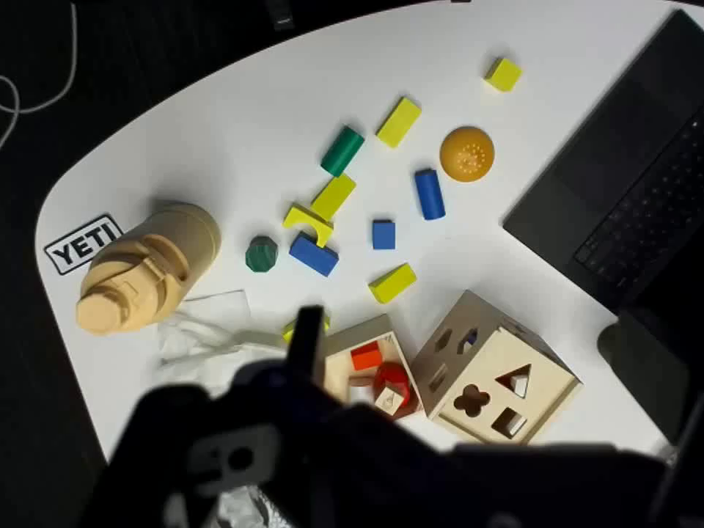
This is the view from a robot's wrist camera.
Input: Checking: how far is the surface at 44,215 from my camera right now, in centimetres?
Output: 71.1
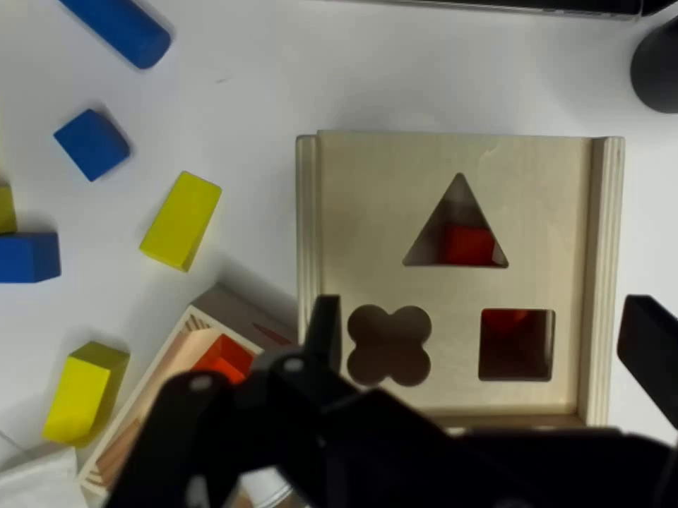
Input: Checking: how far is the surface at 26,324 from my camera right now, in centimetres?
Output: 38.1
